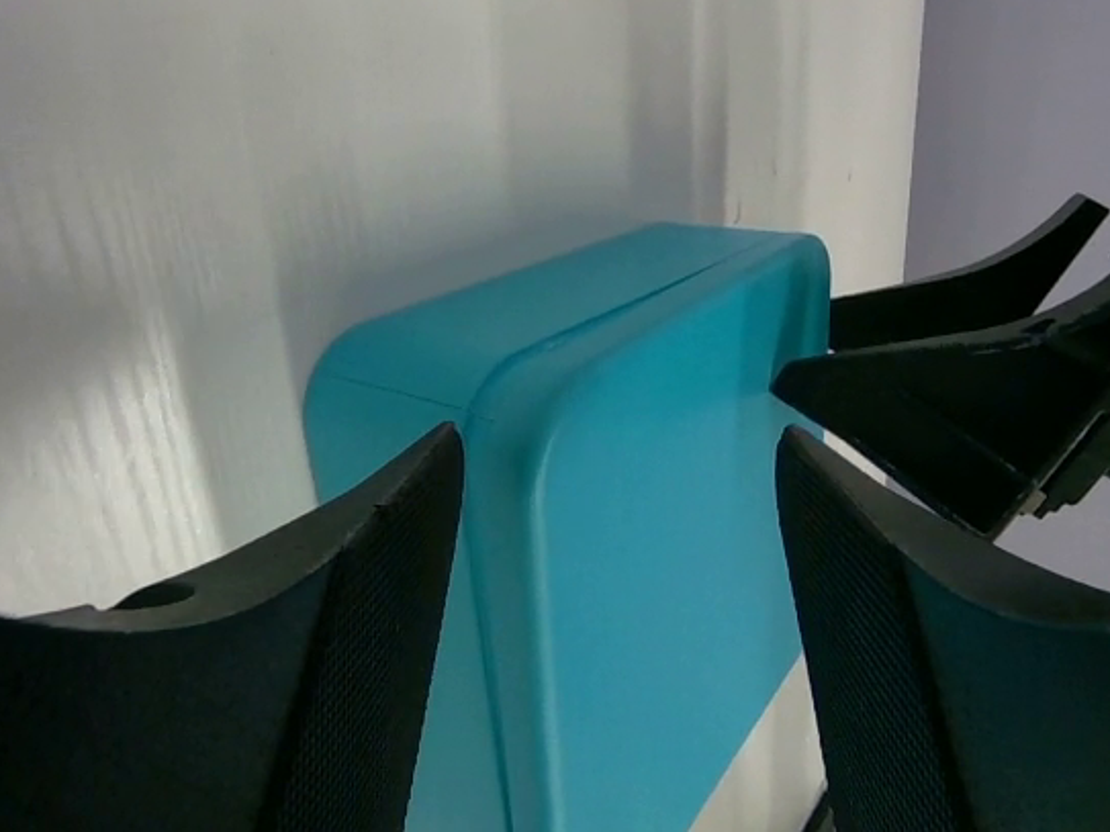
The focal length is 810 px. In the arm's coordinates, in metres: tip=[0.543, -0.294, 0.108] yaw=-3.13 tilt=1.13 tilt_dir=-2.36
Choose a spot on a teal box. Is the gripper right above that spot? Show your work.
Teal box: pixel (618, 649)
Spot straight below the gripper: (512, 422)
Offset right in the image: about 0.030 m
Offset up in the image: about -0.065 m
Image right, in the arm's axes = (cos(yaw), sin(yaw)) = (cos(-3.13), sin(-3.13)) = (-1.000, -0.012)
Image up, in the arm's axes = (-sin(yaw), cos(yaw)) = (0.012, -1.000)
Move = offset right * image right + offset up * image up = 0.030 * (-1.000, -0.012) + (-0.065) * (0.012, -1.000) = (-0.031, 0.065) m
New position = tip + move = (0.543, -0.294) + (-0.031, 0.065) = (0.512, -0.229) m
Distance to move = sqrt((-0.031)^2 + 0.065^2) = 0.072 m
Lined up (within 0.02 m)? 0.072 >= 0.02, so no
